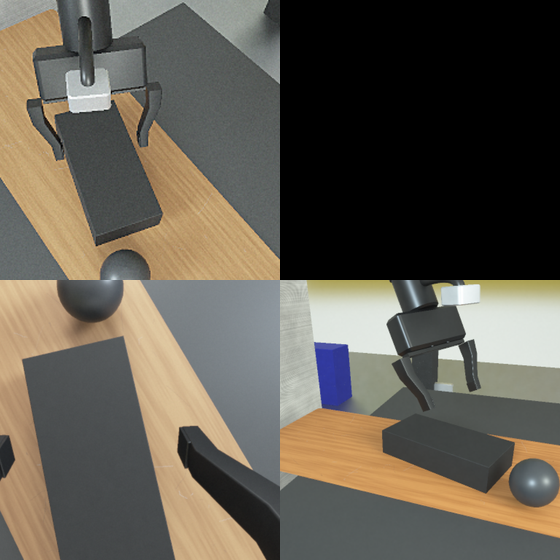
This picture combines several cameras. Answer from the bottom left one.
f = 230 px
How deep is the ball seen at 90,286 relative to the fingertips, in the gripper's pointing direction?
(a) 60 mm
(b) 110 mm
b
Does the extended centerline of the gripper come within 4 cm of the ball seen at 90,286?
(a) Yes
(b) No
b
